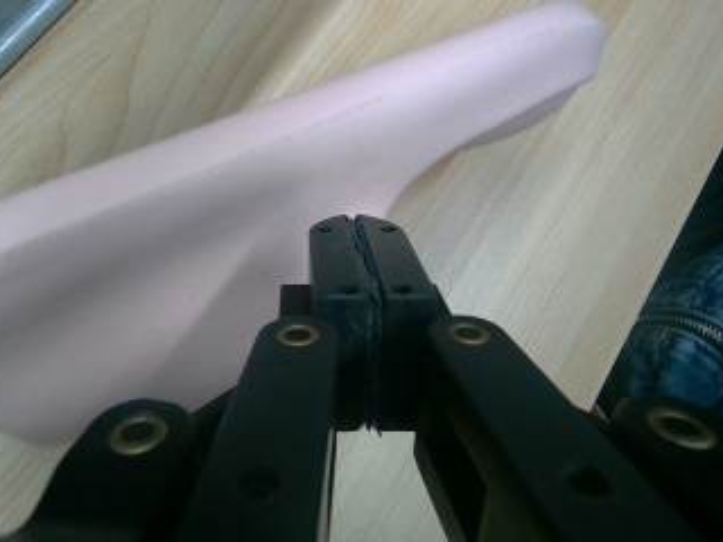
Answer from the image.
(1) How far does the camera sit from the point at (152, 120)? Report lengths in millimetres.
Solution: It's roughly 197 millimetres from the lens.
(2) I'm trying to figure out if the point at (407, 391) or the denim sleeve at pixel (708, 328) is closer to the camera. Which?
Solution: It's the point at (407, 391).
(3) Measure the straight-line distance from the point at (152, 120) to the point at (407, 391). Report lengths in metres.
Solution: About 0.167 metres apart.
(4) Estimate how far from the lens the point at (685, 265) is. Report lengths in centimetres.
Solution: Around 30.3 centimetres.
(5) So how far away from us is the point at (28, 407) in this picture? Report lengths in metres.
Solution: About 0.153 metres.
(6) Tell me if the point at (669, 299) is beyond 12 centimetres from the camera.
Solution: yes
